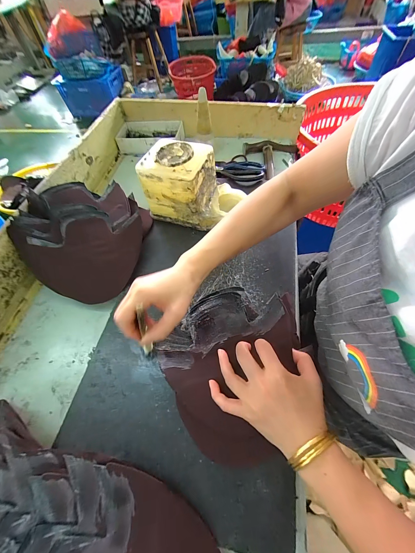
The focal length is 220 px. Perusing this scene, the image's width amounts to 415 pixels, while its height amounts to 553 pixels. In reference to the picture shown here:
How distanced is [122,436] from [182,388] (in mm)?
95

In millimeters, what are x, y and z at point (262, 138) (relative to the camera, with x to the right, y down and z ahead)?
(162, -407, 658)

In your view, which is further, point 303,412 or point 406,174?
point 303,412

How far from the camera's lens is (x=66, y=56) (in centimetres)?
192.3

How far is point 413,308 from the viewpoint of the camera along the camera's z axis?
0.558ft

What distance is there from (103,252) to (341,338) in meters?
0.394

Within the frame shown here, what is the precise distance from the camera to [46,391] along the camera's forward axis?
1.145 feet

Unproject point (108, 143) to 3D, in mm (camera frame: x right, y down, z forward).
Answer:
(-281, -380, 635)

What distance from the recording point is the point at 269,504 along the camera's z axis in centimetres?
24.3

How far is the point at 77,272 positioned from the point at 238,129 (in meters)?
0.590

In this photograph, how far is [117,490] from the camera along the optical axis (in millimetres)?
235

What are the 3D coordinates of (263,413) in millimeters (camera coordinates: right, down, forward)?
(61, 149, 242)

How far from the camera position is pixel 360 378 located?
21.2 centimetres

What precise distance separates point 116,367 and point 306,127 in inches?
38.18

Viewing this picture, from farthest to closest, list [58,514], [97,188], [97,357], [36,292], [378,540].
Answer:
[97,188] > [36,292] > [97,357] > [58,514] > [378,540]

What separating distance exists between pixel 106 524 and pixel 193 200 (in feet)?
1.414

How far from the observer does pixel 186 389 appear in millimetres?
297

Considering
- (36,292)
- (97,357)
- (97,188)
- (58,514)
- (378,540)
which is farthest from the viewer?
(97,188)

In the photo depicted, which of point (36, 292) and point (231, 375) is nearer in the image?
point (231, 375)

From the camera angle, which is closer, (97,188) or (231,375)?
(231,375)

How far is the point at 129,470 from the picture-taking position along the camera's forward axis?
24.1 centimetres

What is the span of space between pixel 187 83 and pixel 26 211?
2.367 meters

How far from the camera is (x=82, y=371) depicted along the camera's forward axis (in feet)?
1.179
